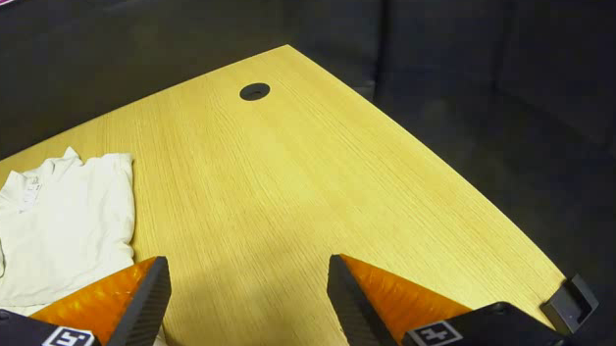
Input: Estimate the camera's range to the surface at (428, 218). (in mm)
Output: I'd estimate 325mm.
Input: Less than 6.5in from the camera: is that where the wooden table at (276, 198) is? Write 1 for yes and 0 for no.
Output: 0
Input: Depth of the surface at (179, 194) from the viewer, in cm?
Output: The depth is 38.0cm.
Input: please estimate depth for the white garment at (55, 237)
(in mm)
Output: I'd estimate 309mm.
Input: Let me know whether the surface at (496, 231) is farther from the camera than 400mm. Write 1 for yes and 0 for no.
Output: 0
